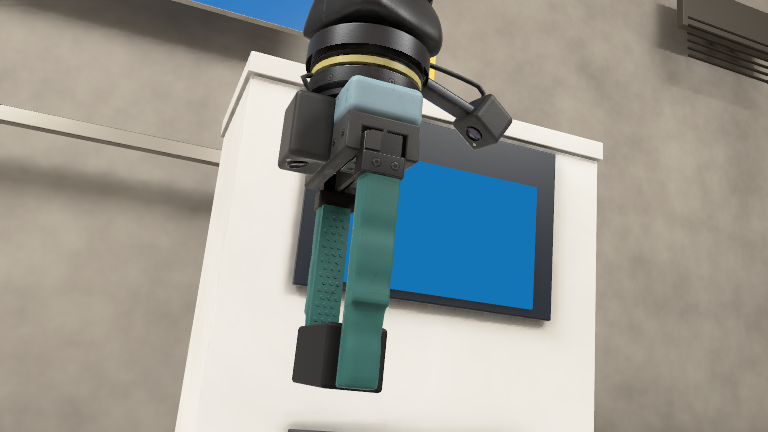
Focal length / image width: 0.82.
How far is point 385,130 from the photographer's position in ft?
1.02

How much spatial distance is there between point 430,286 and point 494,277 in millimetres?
83

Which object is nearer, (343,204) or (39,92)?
(343,204)

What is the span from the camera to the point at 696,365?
7.036ft

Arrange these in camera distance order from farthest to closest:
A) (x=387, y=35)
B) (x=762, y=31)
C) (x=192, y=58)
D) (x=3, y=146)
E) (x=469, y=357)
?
1. (x=762, y=31)
2. (x=192, y=58)
3. (x=3, y=146)
4. (x=469, y=357)
5. (x=387, y=35)

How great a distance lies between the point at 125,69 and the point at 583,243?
1.31 metres

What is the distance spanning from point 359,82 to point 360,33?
33mm

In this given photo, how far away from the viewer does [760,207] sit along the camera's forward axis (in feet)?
7.91

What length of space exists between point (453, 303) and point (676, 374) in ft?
5.62

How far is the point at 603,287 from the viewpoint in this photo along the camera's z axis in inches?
81.36

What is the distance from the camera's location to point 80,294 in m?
1.50

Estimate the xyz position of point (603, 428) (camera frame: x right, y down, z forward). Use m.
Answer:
(0.679, 0.657, 1.960)

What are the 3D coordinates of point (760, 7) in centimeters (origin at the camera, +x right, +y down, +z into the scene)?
(157.1, -87.0, 264.7)

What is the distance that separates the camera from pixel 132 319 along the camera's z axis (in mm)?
1533

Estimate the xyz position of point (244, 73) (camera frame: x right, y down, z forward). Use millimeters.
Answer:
(-157, -160, 713)

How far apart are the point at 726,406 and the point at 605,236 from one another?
0.72 m

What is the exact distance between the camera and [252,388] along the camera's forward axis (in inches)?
24.47

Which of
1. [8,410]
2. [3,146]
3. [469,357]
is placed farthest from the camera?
[3,146]

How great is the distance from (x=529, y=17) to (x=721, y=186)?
37.92 inches

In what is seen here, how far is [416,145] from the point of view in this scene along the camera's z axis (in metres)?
0.32

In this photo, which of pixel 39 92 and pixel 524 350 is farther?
pixel 39 92

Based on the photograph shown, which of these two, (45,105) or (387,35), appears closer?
(387,35)

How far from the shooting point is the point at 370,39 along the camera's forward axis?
32.6 centimetres
